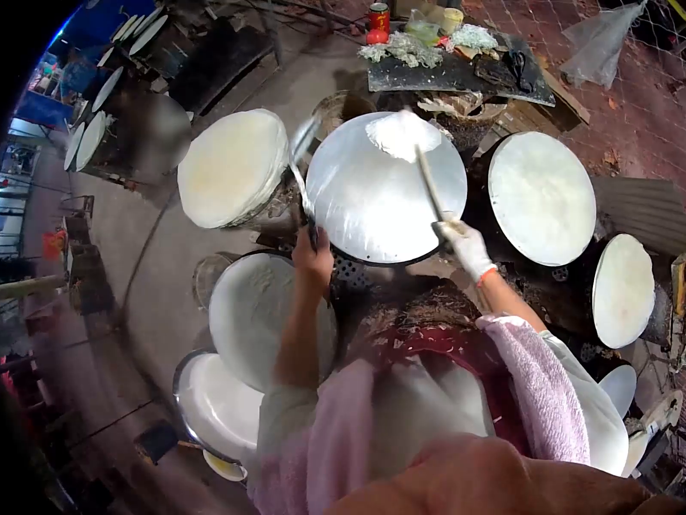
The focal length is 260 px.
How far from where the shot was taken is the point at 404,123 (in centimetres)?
58.3

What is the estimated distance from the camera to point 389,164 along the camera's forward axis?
0.610 m

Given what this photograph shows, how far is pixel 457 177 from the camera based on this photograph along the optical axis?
0.578m

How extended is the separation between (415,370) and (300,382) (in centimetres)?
22.8

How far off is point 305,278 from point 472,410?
0.311 meters

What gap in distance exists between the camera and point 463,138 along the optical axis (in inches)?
31.95

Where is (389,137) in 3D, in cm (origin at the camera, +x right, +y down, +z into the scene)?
(10.2, -29.1, 58.2)

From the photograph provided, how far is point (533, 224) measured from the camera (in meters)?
0.548

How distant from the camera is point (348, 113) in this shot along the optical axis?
112.7 cm

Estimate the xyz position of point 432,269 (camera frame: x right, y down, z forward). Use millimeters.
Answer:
(492, 63, 1402)

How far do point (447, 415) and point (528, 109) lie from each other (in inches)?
68.76

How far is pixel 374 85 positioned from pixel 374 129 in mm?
159

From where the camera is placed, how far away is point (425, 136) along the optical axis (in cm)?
58.3

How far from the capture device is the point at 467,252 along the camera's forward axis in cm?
46.8

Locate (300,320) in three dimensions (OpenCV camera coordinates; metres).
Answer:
(-0.072, 0.104, 0.426)

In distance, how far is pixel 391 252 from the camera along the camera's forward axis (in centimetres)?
60.1
